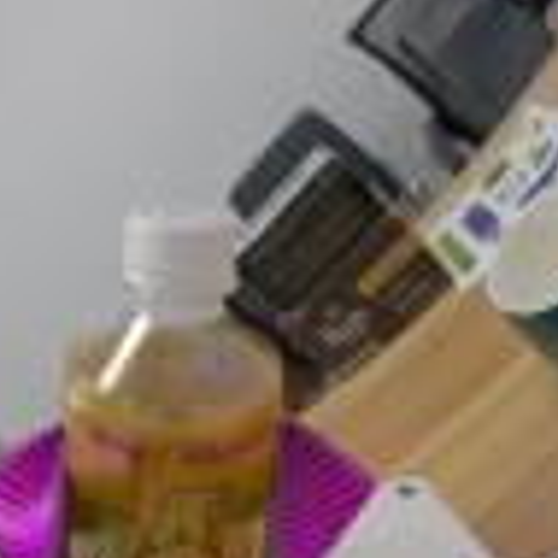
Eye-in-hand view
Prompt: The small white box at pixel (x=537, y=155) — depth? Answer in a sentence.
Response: The small white box at pixel (x=537, y=155) sits about 46 cm away.

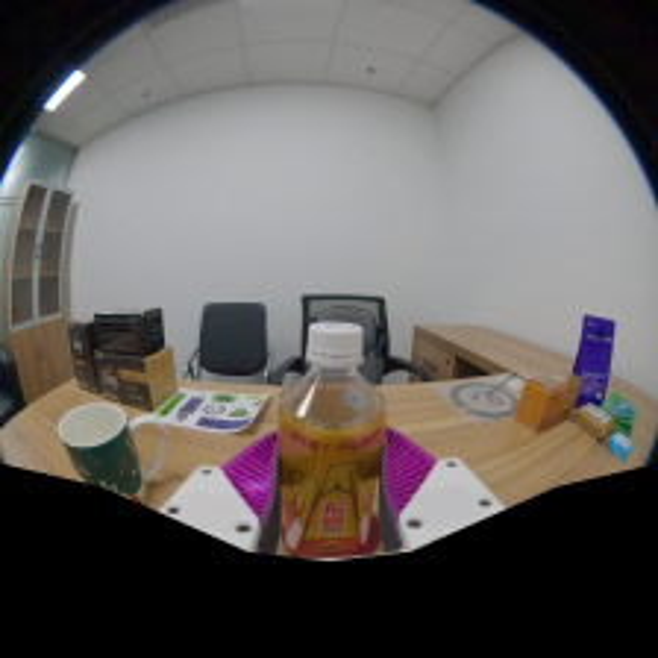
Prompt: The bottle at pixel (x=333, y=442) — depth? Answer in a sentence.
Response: The bottle at pixel (x=333, y=442) sits about 10 cm away.

